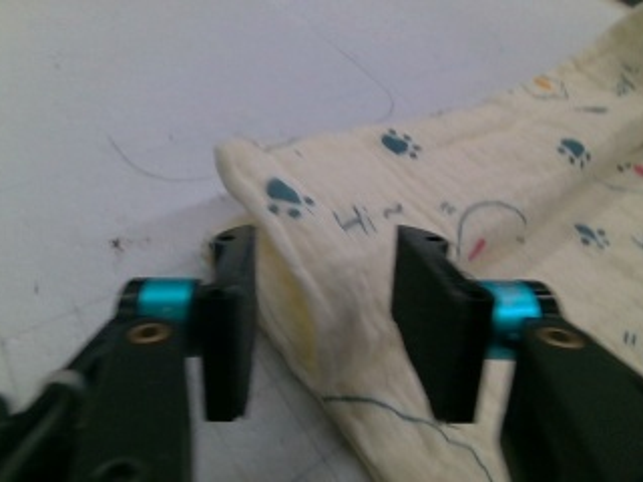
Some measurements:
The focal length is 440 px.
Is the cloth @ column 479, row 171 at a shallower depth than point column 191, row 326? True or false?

False

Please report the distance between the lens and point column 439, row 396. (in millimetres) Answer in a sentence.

Along the camera's viewing axis, point column 439, row 396 is 81 mm out.

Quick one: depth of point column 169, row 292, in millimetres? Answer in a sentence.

Point column 169, row 292 lies at roughly 77 mm from the camera.

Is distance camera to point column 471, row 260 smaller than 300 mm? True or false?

True

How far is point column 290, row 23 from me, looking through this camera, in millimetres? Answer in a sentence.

Point column 290, row 23 sits 269 mm from the camera.

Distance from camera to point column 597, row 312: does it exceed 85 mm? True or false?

True

